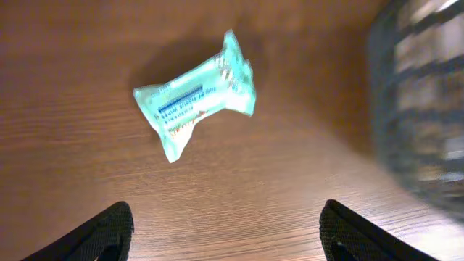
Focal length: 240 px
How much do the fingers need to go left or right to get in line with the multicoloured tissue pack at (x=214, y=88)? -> Probably 17 millimetres to the left.
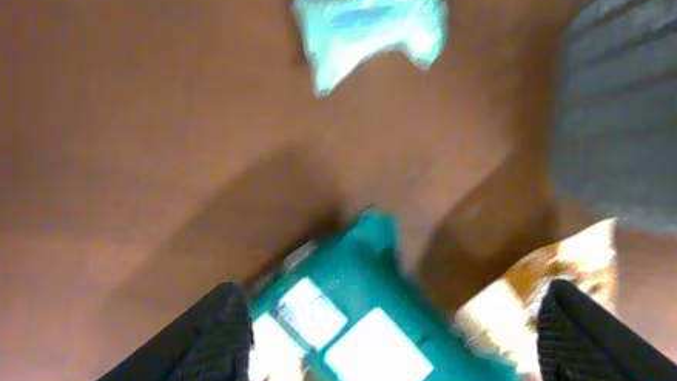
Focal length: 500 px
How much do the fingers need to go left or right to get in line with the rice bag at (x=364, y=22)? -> Probably 37 millimetres to the left.
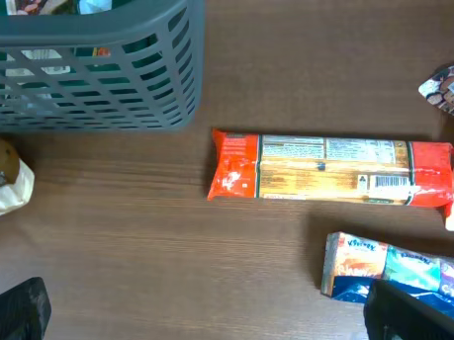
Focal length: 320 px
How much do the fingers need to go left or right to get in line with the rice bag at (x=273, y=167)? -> Probably 79 millimetres to the right.
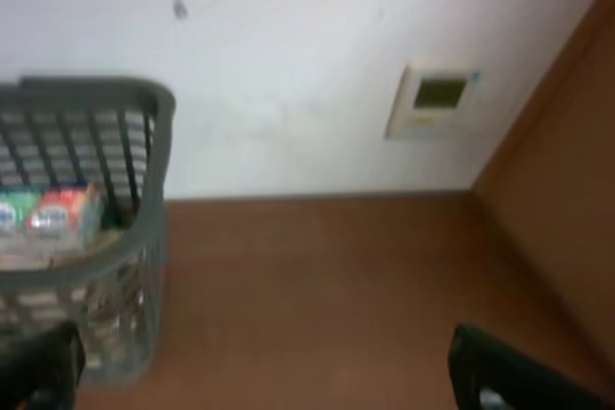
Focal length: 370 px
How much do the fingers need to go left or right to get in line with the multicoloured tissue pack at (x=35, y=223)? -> Probably 239 millimetres to the left.
